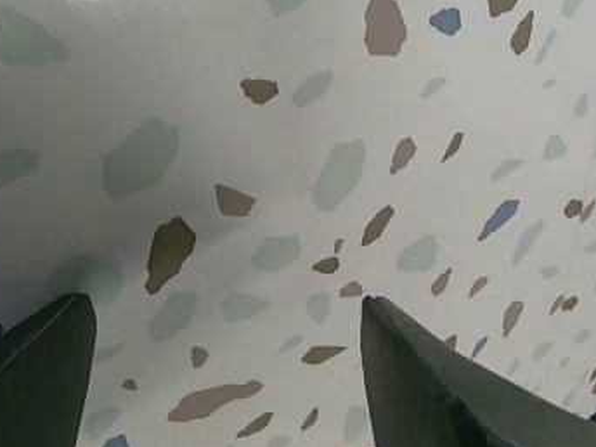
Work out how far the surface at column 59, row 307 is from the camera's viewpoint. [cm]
13.0 cm
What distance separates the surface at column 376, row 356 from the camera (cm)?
13.3 cm
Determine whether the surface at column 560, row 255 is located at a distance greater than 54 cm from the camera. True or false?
false
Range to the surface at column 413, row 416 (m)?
0.103 m
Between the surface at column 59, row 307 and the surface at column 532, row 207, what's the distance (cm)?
17.8 cm
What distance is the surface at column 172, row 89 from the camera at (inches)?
5.3 in
